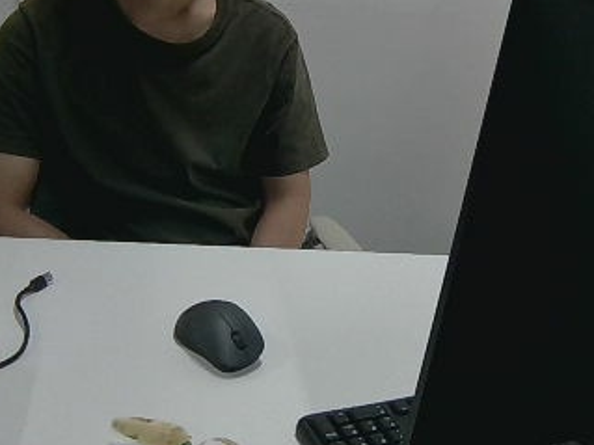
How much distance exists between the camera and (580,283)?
52.4 cm

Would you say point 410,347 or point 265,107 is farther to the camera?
point 265,107

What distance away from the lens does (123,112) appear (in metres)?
1.267

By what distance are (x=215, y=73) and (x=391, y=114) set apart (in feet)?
3.879

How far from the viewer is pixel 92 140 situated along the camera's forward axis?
1269mm

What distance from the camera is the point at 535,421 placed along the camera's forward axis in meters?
0.569

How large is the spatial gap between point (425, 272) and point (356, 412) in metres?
0.347

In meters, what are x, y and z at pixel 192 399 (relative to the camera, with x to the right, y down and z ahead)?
(-0.094, 0.162, 0.822)

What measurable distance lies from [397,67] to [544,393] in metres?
1.868

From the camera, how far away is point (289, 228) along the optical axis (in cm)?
133.8

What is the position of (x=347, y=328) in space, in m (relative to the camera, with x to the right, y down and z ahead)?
(0.056, 0.118, 0.962)

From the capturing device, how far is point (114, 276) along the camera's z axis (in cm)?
102.7

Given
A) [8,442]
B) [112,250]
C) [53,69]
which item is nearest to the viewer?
[8,442]

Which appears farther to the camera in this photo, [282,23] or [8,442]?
[282,23]

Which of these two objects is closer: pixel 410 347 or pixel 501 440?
pixel 501 440

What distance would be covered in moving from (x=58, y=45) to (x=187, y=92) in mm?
186

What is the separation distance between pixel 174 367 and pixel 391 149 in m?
1.658

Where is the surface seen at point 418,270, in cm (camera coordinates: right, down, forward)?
(15.7, 6.3, 111.0)

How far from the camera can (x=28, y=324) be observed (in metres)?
0.909

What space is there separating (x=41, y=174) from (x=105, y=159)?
0.099m

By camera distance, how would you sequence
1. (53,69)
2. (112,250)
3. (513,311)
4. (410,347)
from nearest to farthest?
1. (513,311)
2. (410,347)
3. (112,250)
4. (53,69)

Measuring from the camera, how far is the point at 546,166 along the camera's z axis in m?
0.471

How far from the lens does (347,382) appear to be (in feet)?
2.848
